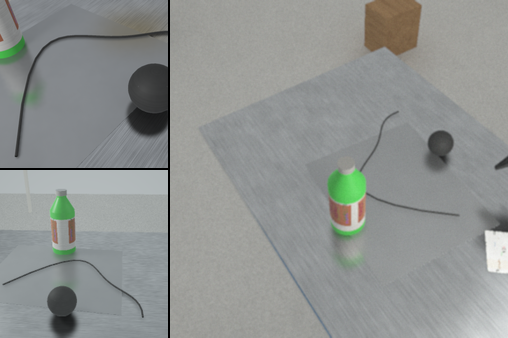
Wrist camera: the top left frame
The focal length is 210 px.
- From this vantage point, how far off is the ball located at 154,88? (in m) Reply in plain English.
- Estimated at 0.212 m.
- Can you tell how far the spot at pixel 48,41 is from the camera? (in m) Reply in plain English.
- That's 0.372 m.
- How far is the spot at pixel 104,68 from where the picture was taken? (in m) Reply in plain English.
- Close to 0.310 m.
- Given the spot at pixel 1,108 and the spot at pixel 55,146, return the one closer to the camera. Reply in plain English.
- the spot at pixel 55,146
